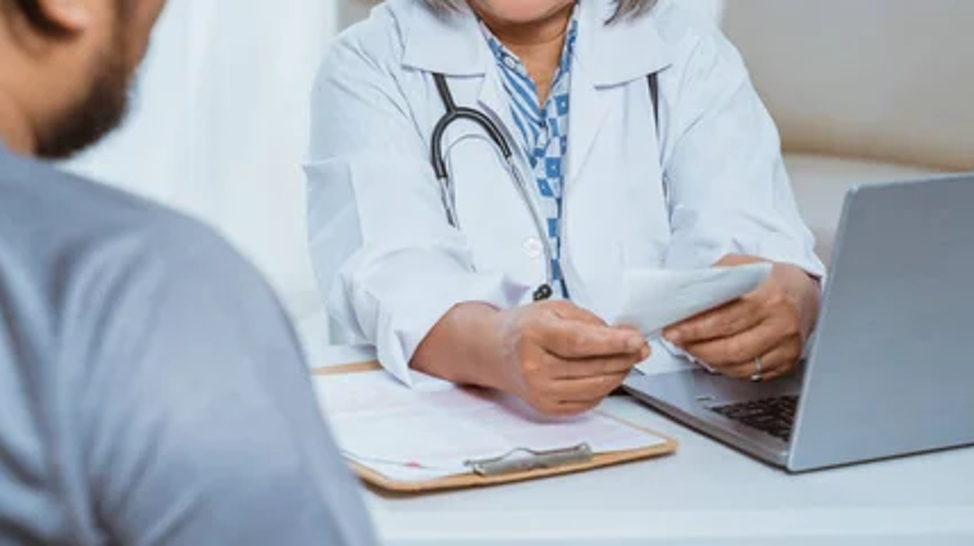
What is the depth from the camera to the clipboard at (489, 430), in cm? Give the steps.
Edge pixels: (313, 373), (675, 451)
Actual span across the view ≈ 28.6 cm
Apparent span = sqrt((675 - 313)^2 + (451 - 373)^2) = 370 px
Focal length ≈ 1690 px
Distance = focal length * actual span / apparent span = 1690 * 28.6 / 370 = 130.6 cm
